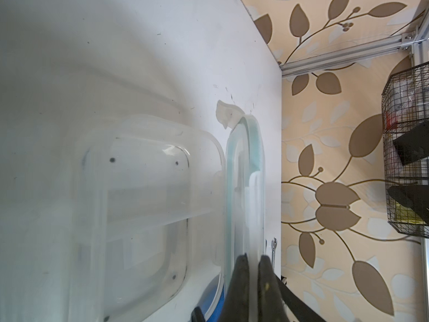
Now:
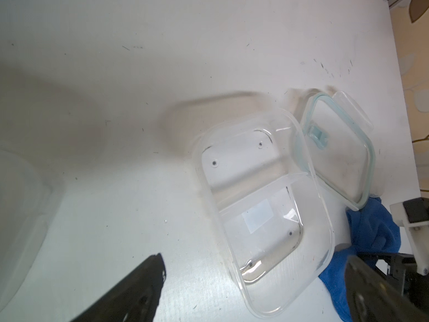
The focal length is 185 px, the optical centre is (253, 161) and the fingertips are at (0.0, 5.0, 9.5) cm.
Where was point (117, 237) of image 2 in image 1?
out of view
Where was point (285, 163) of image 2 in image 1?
[196, 194]
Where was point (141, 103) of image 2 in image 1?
out of view
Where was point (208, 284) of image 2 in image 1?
out of view
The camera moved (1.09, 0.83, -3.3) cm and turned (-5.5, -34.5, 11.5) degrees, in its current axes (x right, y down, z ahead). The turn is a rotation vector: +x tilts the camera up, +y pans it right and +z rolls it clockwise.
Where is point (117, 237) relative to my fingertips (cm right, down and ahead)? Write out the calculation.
Same point in image 1: out of view, so can't triangulate
Depth by eye ≈ 17.8 cm
Right of the camera ≈ -13.2 cm
Down from the camera ≈ 6.9 cm
From the fingertips = (right, down, depth) − fingertips = (-13.2, 6.9, 17.8) − (0.0, 5.0, 9.5) = (-13.2, 1.9, 8.3) cm
Between the fingers? no
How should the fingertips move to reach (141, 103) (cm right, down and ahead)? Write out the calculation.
Same point in image 1: out of view, so can't triangulate
Depth by eye ≈ 19.9 cm
Right of the camera ≈ -12.1 cm
Down from the camera ≈ -5.8 cm
From the fingertips = (right, down, depth) − fingertips = (-12.1, -5.8, 19.9) − (0.0, 5.0, 9.5) = (-12.1, -10.8, 10.4) cm
Between the fingers? no
